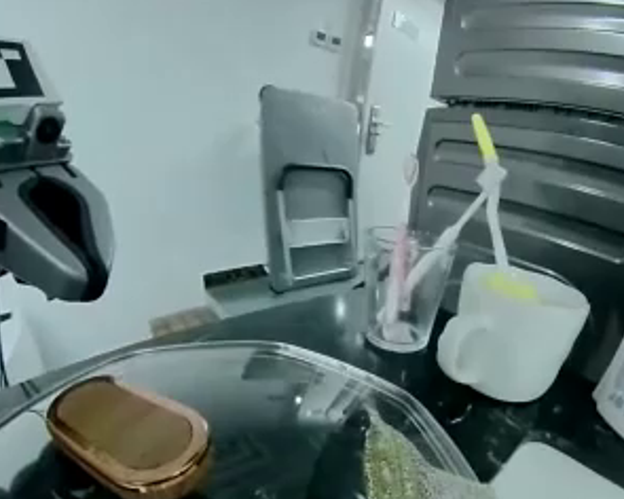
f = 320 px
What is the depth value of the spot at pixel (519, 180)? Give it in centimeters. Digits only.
49.8
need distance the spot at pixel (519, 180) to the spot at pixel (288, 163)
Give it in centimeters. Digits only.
148.9
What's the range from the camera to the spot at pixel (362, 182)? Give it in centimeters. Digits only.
235.3
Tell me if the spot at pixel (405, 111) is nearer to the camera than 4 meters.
yes
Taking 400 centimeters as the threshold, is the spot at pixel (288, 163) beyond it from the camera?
no
